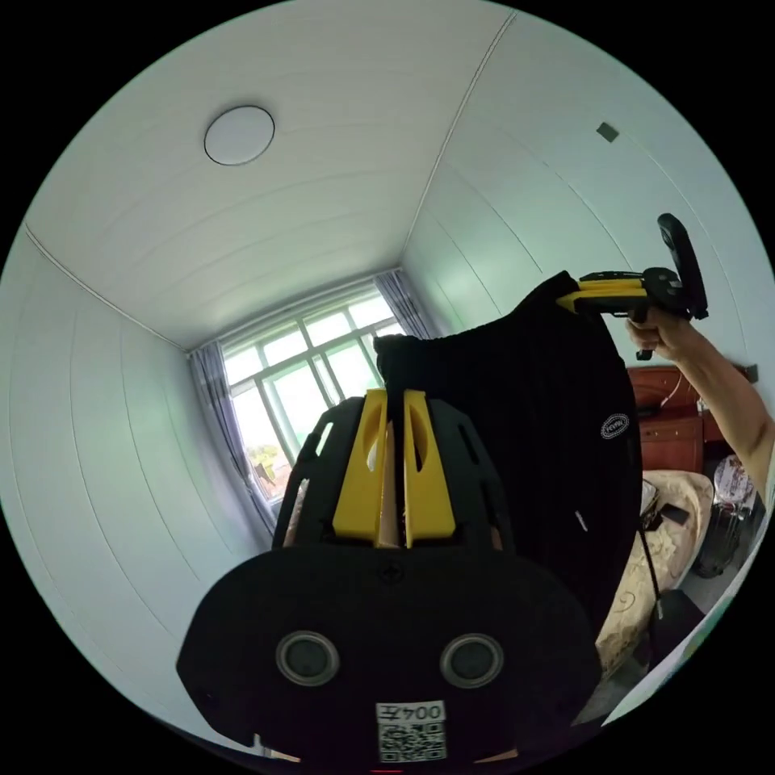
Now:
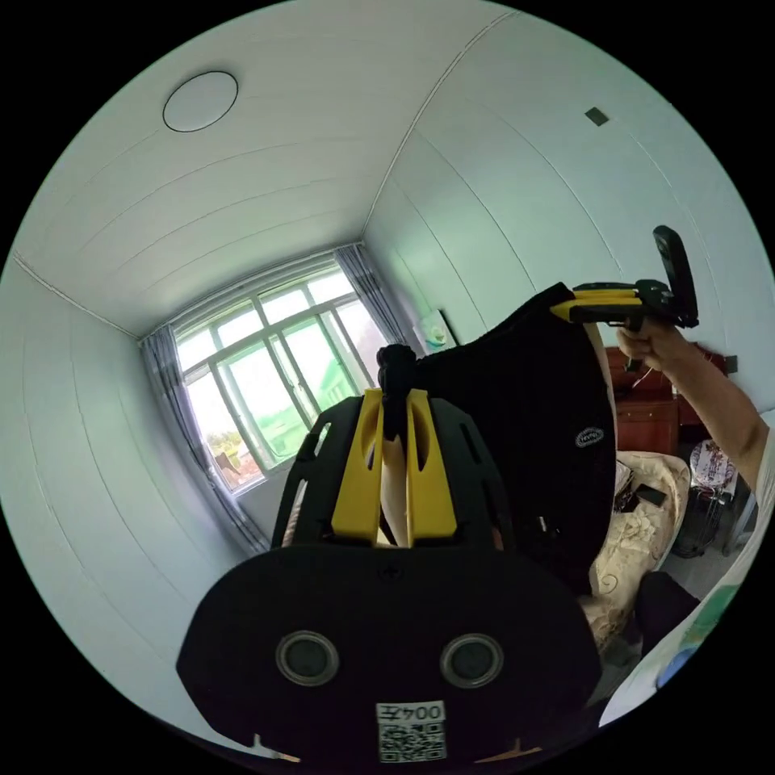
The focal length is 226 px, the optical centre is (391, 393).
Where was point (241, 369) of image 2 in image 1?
[285, 386]
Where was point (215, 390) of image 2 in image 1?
[260, 404]
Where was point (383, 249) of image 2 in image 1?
[420, 276]
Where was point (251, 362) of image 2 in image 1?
[294, 380]
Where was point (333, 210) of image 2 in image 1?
[372, 238]
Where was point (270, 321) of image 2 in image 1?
[314, 343]
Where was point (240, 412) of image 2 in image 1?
[282, 425]
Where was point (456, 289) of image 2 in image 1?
[491, 314]
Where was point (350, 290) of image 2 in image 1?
[390, 314]
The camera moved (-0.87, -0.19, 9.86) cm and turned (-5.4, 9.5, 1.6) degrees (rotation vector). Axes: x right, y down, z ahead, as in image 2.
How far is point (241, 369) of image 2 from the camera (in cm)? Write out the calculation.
Match in image 1: (285, 386)
Lens distortion: too large to triangulate
Estimated depth ≈ 251.6 cm
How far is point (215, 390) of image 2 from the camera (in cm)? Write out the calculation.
Match in image 1: (260, 404)
Lens distortion: too large to triangulate
Estimated depth ≈ 237.9 cm
